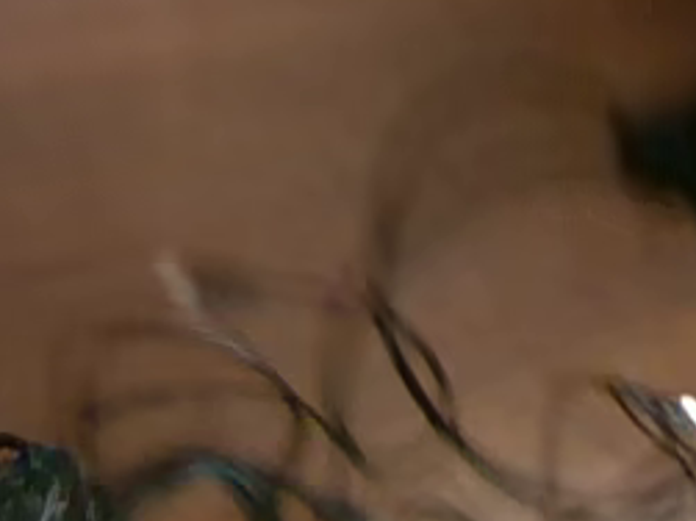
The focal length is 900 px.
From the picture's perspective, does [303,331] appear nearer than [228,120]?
Yes

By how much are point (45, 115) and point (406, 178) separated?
0.704 feet

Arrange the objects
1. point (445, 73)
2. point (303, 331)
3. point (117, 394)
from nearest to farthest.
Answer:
point (117, 394), point (303, 331), point (445, 73)

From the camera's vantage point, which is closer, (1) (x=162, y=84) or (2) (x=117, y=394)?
(2) (x=117, y=394)

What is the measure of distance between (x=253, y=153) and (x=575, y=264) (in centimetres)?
22.6

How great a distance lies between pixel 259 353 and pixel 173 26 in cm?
22.0

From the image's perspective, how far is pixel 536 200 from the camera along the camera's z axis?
618 millimetres

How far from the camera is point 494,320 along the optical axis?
564mm

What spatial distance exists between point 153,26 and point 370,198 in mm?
171

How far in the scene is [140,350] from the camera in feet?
1.599

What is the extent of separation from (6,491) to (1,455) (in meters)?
0.385

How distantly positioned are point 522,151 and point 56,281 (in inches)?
12.54

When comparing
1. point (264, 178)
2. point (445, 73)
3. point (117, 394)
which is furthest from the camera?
point (445, 73)

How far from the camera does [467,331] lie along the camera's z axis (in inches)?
21.83

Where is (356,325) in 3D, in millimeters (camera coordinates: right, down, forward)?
(7, 37, 532)

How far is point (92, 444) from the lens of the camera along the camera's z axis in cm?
46.2

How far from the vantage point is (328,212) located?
0.560m

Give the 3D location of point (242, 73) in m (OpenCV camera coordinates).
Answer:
(-0.065, -0.119, 0.584)

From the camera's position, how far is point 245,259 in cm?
52.8

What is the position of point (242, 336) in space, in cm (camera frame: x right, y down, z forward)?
(-5.5, 4.0, 50.8)

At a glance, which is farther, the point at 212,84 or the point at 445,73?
the point at 445,73

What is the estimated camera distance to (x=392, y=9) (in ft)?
2.142

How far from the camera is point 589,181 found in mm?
642
